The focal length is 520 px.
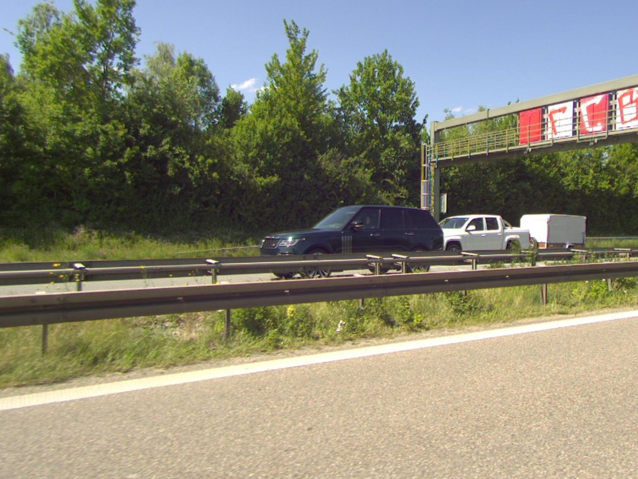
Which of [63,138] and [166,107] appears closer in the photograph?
[63,138]

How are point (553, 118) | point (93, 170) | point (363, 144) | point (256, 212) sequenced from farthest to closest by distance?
point (363, 144)
point (256, 212)
point (93, 170)
point (553, 118)

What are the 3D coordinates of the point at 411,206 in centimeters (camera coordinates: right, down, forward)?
(645, -221, 3558)

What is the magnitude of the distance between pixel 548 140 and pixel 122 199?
23265 millimetres

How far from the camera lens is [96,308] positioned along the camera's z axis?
5.57m

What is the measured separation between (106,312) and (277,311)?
2.34m

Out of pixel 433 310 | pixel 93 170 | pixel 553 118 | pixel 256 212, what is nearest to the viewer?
pixel 433 310

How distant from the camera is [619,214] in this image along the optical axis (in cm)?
4900

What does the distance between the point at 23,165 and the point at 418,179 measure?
23.4 metres

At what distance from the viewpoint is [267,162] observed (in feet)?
103

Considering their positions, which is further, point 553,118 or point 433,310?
point 553,118

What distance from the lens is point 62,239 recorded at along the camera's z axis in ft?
84.4

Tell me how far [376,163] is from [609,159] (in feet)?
81.9

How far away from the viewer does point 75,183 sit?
2728cm

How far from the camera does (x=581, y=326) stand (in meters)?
6.93

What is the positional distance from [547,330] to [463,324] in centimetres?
109

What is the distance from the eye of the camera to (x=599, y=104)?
80.2 feet

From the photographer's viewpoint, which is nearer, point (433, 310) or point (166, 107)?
point (433, 310)

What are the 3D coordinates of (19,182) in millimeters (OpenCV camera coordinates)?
(-14650, -2682, 25885)

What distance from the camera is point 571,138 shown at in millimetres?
25905

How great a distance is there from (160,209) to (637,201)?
45.6 meters

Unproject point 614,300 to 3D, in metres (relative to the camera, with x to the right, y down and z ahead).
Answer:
(5.36, 1.05, 9.14)

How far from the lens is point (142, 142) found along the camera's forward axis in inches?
1127
